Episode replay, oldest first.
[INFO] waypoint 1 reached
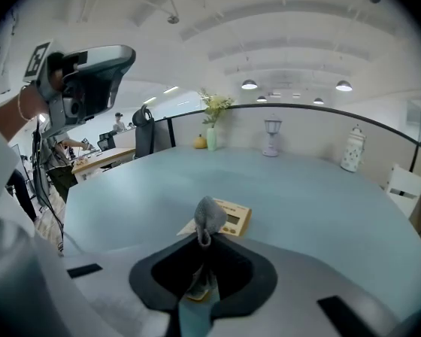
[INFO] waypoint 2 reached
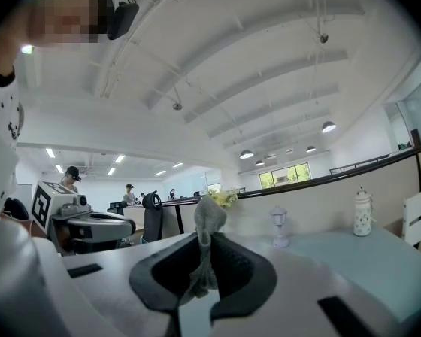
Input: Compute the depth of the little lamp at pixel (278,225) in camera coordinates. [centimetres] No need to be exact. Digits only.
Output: 42
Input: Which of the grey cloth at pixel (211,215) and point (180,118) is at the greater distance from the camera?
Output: point (180,118)
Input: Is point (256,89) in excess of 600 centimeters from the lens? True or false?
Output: false
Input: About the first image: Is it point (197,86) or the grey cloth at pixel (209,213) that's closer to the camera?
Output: grey cloth at pixel (209,213)
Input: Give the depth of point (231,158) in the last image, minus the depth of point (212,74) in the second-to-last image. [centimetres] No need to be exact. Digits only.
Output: 237
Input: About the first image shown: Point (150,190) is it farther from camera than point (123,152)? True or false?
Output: false
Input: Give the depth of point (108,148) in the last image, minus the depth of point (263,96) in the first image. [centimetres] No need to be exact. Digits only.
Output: -305
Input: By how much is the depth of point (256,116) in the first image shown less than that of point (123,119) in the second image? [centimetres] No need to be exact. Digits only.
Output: 165
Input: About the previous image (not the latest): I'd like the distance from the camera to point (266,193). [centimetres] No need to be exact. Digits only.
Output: 25
